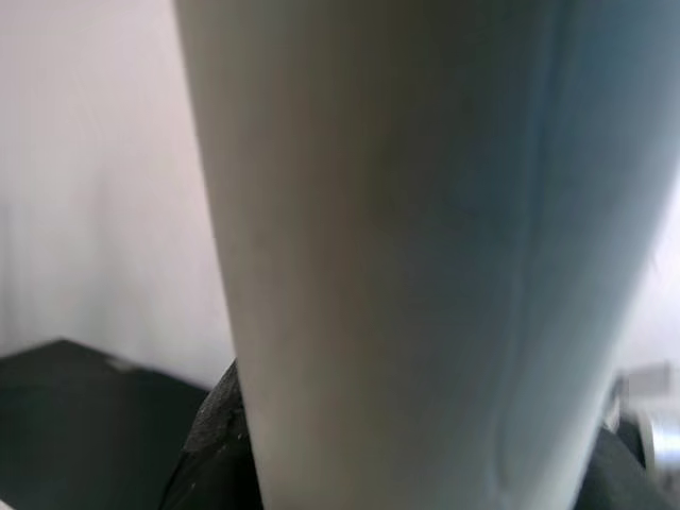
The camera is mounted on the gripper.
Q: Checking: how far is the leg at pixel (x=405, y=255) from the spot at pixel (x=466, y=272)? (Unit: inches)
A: 0.3 inches
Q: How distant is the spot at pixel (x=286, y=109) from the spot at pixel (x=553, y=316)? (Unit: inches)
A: 2.0 inches
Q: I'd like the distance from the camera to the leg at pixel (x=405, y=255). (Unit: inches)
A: 2.3 inches
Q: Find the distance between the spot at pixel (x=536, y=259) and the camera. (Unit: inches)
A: 2.4 inches
